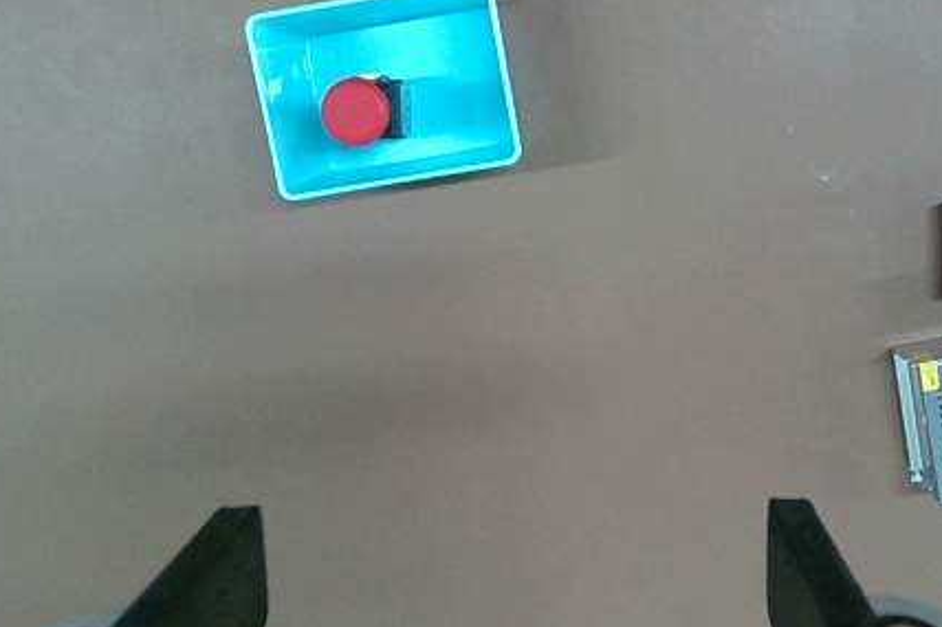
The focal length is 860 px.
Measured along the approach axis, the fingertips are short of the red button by 322 millimetres.
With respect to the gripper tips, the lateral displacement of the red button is 113 millimetres to the left.
